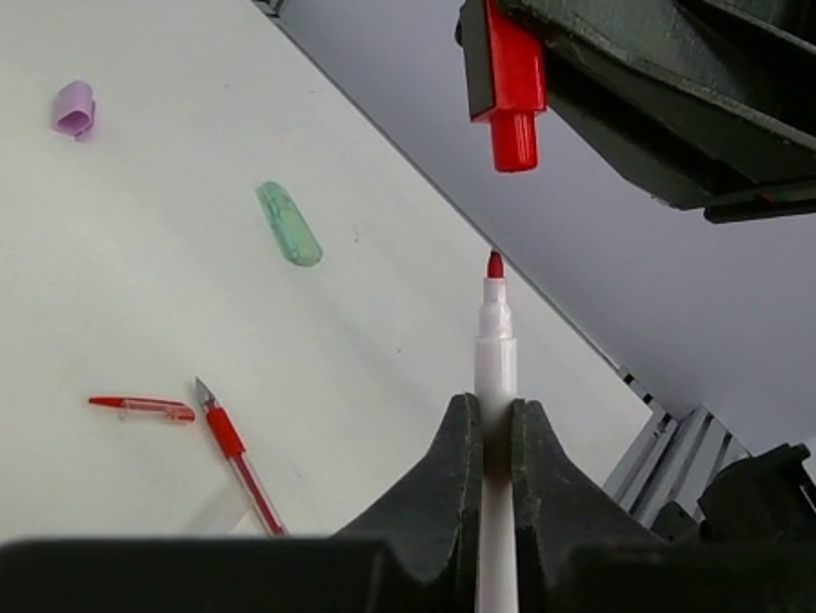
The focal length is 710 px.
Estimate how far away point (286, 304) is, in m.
0.496
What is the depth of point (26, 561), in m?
0.034
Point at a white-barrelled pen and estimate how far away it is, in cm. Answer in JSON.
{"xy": [495, 382], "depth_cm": 14.2}
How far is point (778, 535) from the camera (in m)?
0.439
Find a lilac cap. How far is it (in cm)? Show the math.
Position in the image: (73, 110)
Edge pixels: (74, 82), (74, 135)
Apparent span = 135 - 82 = 53 px
Actual span ≈ 3.8 cm
Depth = focal length · actual span / apparent span = 710 · 3.8 / 53 = 50.9 cm
